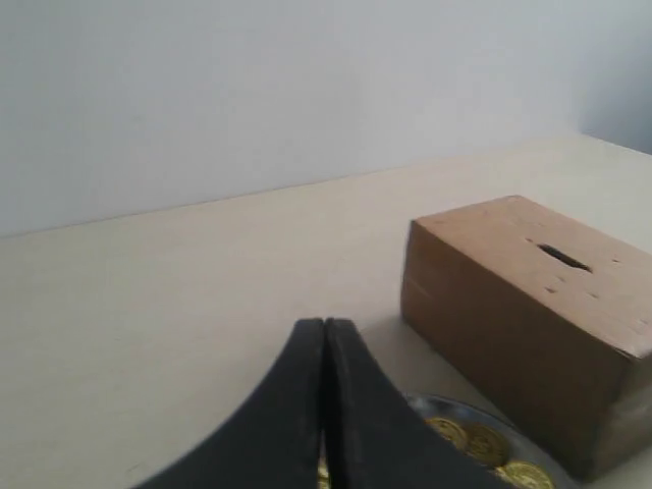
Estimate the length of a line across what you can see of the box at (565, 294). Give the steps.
Real span: about 15.8 cm
Edge pixels: (479, 387), (616, 240)
Apparent span = sqrt((616 - 479)^2 + (387 - 240)^2) = 201 px
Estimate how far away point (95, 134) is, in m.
0.597
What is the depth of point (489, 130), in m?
0.910
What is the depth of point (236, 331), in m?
0.454
